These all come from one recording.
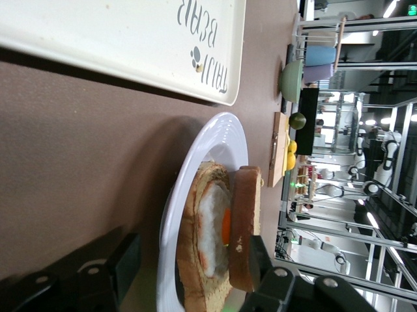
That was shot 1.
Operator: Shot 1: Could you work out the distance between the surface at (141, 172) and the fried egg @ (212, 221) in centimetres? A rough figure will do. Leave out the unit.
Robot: 8
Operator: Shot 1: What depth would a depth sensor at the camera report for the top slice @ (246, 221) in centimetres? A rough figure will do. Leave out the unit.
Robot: 19
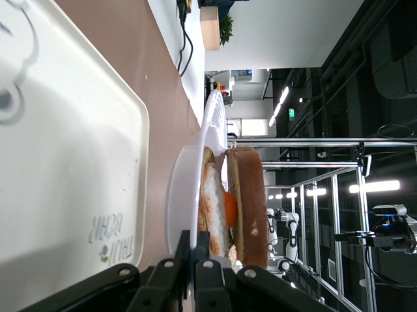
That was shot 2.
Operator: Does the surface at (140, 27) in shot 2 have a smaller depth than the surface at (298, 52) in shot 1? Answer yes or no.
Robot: Yes.
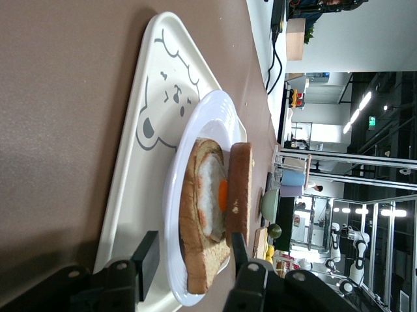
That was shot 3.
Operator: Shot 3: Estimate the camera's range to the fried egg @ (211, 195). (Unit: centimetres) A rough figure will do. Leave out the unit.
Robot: 24
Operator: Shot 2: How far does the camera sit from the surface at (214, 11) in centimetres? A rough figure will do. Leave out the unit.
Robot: 133
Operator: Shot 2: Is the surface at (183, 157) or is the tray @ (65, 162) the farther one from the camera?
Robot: tray @ (65, 162)
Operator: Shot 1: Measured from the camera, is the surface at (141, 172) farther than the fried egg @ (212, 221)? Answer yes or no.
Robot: No.
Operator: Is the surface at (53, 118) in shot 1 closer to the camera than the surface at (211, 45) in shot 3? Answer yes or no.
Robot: Yes.
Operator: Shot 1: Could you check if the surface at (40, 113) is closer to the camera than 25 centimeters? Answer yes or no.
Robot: Yes.
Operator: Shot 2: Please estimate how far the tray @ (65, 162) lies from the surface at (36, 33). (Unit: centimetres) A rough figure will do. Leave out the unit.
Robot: 11
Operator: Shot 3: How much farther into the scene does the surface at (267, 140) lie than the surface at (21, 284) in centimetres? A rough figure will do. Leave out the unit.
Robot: 88
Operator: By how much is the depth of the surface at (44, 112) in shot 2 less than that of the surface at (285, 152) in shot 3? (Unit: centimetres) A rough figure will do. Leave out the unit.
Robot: 110
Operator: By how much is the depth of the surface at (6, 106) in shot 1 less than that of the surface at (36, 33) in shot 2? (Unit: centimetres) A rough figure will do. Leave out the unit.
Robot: 11
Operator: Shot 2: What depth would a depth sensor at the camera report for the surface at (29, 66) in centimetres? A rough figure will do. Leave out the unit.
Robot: 20
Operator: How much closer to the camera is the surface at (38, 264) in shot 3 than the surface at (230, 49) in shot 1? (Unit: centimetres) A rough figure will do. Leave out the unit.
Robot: 19
